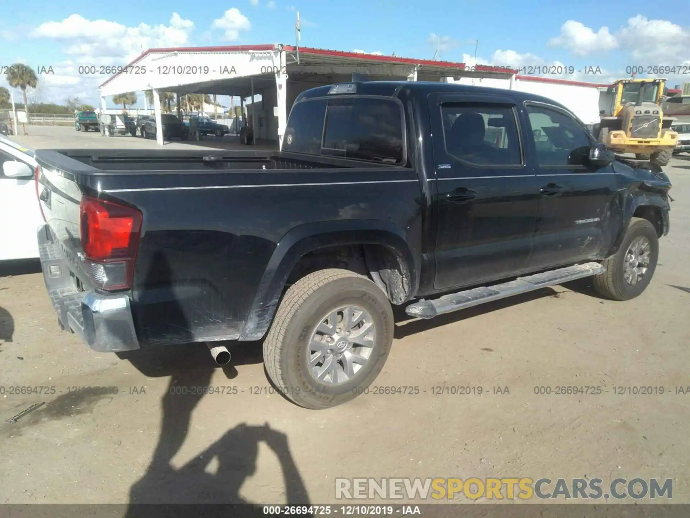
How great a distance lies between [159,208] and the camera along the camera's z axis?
2.51m

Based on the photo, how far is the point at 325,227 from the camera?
9.94 ft

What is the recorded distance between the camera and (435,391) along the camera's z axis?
3.61 metres

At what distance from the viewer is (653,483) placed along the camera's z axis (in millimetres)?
2748

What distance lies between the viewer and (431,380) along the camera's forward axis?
376 centimetres

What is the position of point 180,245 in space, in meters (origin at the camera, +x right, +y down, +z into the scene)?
(-0.85, -0.07, 2.59)

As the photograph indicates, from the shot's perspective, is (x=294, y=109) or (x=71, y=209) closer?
(x=71, y=209)

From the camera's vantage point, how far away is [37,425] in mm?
3107

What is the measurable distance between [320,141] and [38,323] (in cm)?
299

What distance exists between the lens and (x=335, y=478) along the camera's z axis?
2.73 meters

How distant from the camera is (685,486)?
2.73 meters

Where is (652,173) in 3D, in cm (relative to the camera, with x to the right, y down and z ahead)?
(323, -90, 529)

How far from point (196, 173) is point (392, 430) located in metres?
1.93

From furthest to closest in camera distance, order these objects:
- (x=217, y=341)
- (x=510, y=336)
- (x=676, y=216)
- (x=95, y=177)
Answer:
(x=676, y=216), (x=510, y=336), (x=217, y=341), (x=95, y=177)

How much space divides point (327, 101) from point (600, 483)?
3.34 metres

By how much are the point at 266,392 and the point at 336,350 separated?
25.5 inches

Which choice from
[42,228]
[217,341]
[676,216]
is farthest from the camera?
[676,216]

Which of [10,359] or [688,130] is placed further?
[688,130]

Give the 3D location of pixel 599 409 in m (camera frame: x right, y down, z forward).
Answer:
(1.74, 1.03, 3.43)

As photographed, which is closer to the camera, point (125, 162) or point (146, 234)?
point (146, 234)

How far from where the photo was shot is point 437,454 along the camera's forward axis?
2926 mm

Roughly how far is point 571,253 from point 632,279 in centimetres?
122

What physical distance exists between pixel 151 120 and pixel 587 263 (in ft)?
117
